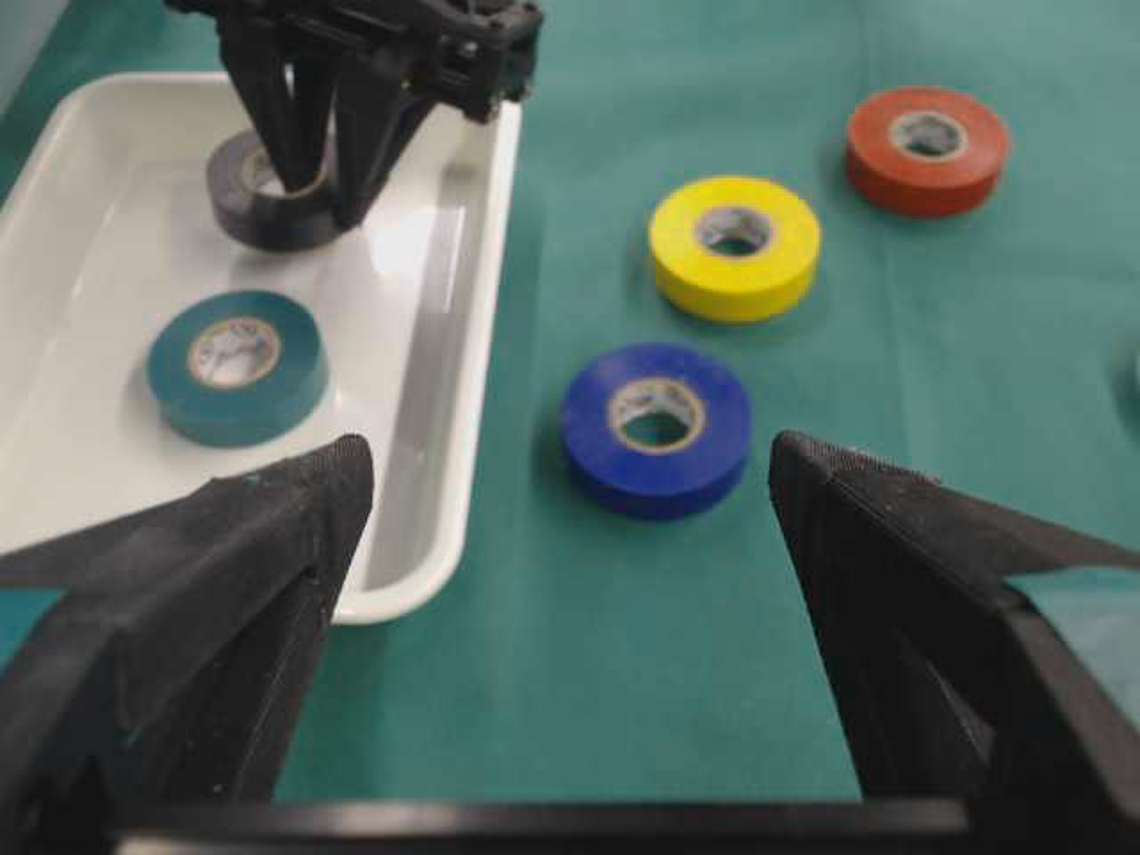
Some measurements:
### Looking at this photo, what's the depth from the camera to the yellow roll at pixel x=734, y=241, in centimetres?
52.3 cm

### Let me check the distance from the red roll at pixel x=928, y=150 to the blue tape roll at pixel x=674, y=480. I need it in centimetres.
23.7 cm

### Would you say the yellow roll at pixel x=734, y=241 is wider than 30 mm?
yes

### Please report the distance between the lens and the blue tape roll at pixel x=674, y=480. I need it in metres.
0.423 m

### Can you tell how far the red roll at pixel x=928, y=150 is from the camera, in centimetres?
54.4 cm

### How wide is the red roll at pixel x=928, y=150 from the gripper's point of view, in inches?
2.9 in

